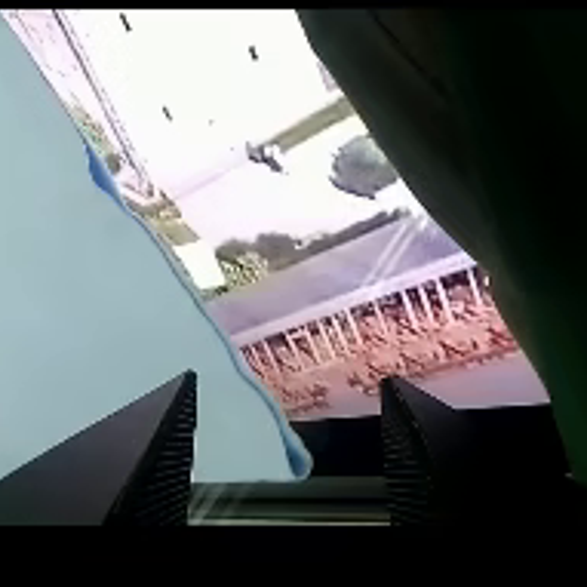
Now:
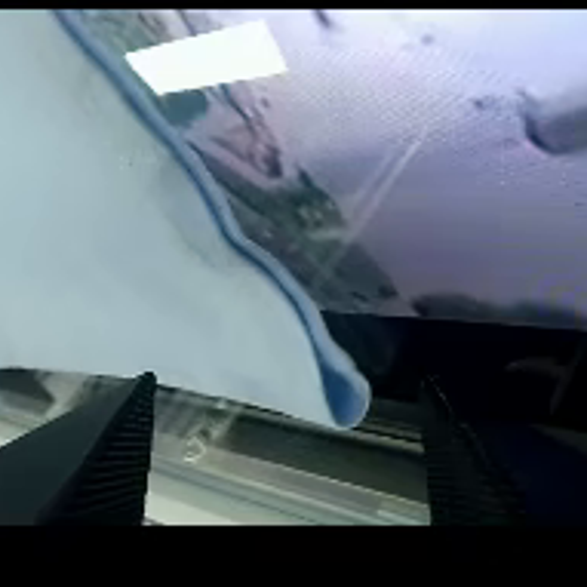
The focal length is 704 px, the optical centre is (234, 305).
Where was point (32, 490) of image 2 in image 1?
on the gripper
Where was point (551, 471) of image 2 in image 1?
on the gripper
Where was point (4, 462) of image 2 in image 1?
on the gripper
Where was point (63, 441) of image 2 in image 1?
on the gripper
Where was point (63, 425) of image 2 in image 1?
on the gripper
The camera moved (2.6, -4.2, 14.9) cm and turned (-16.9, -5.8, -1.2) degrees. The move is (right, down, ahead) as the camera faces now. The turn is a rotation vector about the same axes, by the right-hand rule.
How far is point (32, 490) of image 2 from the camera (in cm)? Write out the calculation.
In image 1: it moves with the camera, so can't triangulate
Depth by eye ≈ 11.8 cm
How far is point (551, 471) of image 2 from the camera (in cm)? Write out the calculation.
In image 1: it moves with the camera, so can't triangulate
Depth by eye ≈ 12.5 cm
